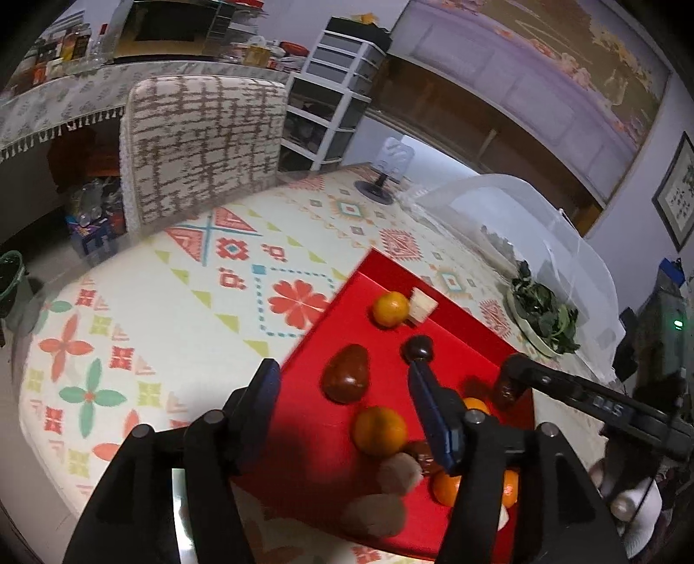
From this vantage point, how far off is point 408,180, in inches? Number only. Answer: 26.4
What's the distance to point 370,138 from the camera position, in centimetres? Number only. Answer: 137.5
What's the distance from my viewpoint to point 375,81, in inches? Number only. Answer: 46.4
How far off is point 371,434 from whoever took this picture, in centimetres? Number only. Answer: 14.3
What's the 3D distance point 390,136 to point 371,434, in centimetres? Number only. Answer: 155.9
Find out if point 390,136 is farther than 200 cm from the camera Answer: no
